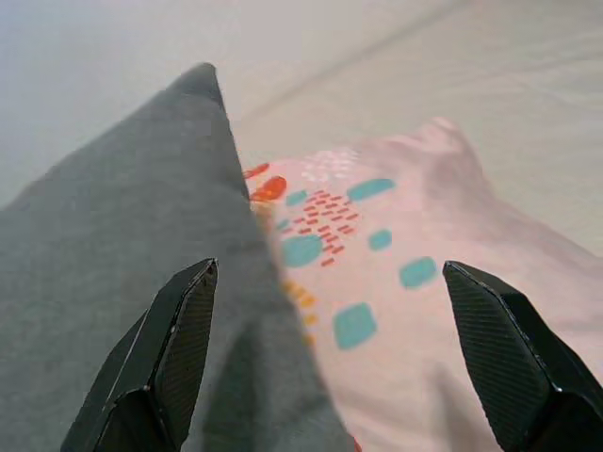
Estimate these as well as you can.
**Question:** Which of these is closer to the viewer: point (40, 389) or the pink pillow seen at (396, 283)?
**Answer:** point (40, 389)

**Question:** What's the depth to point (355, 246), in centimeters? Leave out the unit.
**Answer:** 29.0

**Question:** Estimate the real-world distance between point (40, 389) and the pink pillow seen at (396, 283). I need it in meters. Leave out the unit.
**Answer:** 0.189

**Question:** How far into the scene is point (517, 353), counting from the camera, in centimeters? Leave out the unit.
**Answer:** 8.0

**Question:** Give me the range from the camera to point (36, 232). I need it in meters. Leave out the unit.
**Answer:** 0.161

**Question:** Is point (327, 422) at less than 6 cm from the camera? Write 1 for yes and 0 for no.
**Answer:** 0

